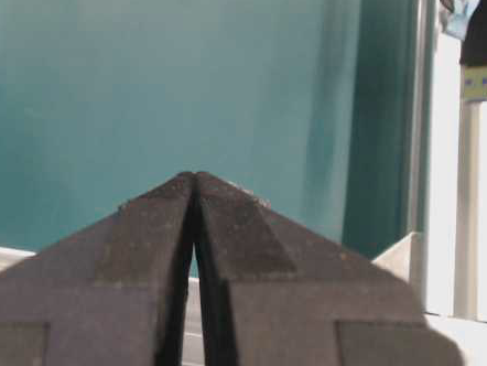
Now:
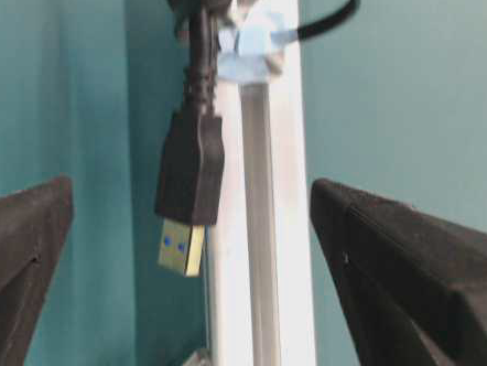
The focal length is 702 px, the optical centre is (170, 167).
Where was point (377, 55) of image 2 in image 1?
out of view
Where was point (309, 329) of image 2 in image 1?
out of view
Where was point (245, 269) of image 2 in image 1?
[452, 173]
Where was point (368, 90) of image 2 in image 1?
out of view
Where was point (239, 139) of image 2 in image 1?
[454, 81]
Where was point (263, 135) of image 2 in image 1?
hidden
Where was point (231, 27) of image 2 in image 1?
out of view
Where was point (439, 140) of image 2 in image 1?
out of view
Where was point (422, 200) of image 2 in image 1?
out of view
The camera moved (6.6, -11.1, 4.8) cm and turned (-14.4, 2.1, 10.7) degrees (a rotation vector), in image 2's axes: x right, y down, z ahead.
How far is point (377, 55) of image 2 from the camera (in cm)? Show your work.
In image 1: out of view, so can't triangulate
Estimated depth ≈ 23.7 cm
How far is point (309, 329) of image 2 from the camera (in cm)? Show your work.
In image 1: out of view, so can't triangulate
Estimated depth ≈ 20.2 cm
